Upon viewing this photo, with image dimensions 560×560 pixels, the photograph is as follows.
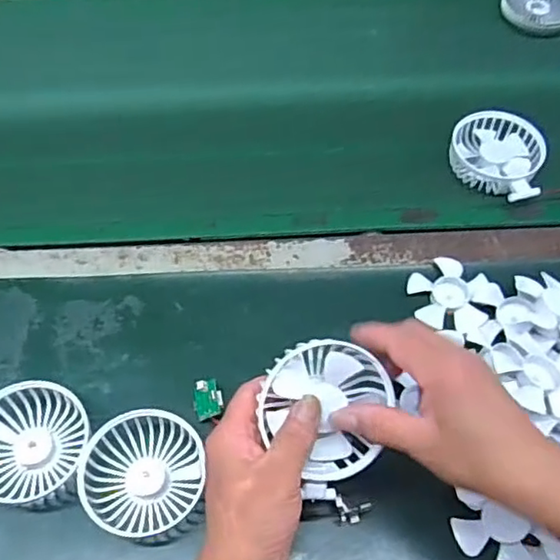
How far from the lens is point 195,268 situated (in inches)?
21.94

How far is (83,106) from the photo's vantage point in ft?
2.199

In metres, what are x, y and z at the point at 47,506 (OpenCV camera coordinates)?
(-0.173, 0.168, 0.443)

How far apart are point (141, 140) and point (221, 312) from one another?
0.261 meters

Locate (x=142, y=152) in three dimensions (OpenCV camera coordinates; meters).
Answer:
(-0.154, -0.142, 0.687)

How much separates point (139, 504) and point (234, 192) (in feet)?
1.224

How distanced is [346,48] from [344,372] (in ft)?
1.584

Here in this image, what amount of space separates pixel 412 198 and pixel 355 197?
0.062 metres

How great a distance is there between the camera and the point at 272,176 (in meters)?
0.688

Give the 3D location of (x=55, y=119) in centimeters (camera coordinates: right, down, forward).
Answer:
(-24.4, -17.4, 66.7)

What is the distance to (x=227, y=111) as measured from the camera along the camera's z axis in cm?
68.1

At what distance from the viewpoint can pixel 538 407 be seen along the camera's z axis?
0.452m

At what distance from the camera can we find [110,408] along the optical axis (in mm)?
480

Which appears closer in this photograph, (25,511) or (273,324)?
(25,511)

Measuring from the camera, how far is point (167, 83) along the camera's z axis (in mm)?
674

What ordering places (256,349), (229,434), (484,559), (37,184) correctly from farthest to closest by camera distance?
(37,184) → (256,349) → (484,559) → (229,434)

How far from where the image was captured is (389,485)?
457 mm

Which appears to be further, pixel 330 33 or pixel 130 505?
pixel 330 33

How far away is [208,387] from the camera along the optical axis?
483 mm

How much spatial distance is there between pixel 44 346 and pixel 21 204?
0.718ft

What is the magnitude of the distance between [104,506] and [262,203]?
37.7 cm

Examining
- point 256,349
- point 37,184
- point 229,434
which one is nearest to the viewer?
point 229,434
